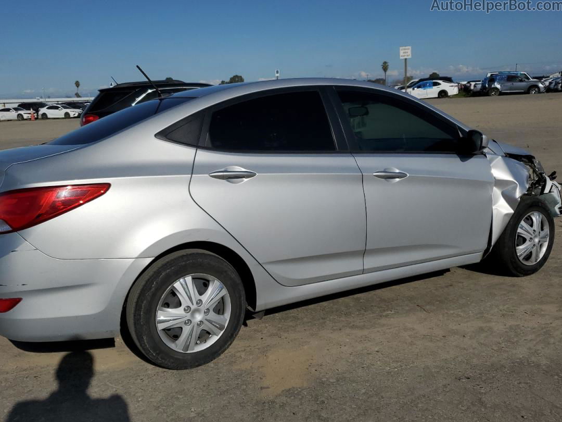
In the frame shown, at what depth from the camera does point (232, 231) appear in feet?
11.5

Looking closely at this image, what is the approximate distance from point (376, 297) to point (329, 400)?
64.6 inches

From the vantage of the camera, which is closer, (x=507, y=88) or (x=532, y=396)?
(x=532, y=396)

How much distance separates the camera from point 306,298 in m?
3.97

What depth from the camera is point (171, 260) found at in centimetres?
334

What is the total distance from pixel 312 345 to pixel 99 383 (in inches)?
53.1

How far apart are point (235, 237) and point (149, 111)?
1.03 metres

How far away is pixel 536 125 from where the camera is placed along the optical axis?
60.9 feet

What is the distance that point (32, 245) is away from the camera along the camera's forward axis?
3.05 meters

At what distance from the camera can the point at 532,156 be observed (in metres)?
5.21

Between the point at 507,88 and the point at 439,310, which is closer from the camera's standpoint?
the point at 439,310

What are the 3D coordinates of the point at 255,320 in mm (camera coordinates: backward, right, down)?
(-4330, -189, 803)

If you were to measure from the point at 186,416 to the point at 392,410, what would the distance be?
107 centimetres

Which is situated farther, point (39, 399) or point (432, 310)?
point (432, 310)

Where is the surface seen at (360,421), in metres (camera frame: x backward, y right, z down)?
(-2.99, 0.40, 1.06)

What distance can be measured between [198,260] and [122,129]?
0.91 m

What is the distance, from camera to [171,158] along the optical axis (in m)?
3.41

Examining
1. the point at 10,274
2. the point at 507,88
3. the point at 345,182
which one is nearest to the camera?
the point at 10,274

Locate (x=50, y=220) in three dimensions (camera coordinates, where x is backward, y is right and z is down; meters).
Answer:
(-3.06, -1.21, 0.05)

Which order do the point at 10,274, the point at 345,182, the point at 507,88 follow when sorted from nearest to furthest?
the point at 10,274 < the point at 345,182 < the point at 507,88

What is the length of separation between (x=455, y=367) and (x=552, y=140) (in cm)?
1261

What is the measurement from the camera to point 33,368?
3.63m

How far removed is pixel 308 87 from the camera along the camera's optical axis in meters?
4.07
